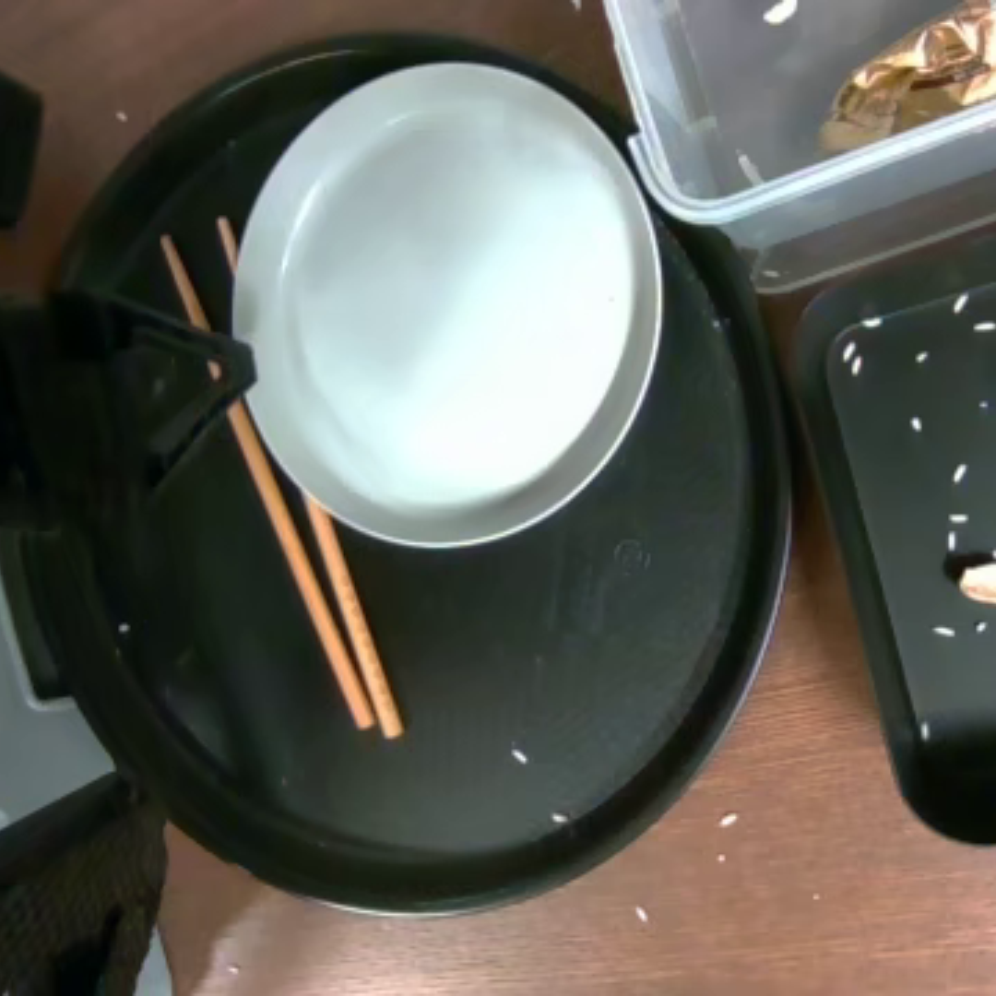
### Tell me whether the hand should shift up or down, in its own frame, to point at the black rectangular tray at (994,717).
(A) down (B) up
(A) down

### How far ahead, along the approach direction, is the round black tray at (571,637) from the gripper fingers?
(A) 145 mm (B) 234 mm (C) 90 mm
(B) 234 mm

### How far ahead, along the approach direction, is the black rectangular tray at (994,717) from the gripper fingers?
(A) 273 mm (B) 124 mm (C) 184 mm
(C) 184 mm

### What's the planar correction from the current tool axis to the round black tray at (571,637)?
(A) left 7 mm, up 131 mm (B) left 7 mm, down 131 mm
(B) left 7 mm, down 131 mm

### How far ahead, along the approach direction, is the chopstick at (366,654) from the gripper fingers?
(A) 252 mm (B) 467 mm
(A) 252 mm

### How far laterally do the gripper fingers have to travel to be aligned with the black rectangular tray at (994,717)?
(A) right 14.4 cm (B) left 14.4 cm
(A) right 14.4 cm

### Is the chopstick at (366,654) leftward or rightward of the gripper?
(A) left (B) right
(A) left

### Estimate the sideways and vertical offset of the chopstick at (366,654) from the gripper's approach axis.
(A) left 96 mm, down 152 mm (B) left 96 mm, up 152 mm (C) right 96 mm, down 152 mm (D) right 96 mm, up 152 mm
(A) left 96 mm, down 152 mm

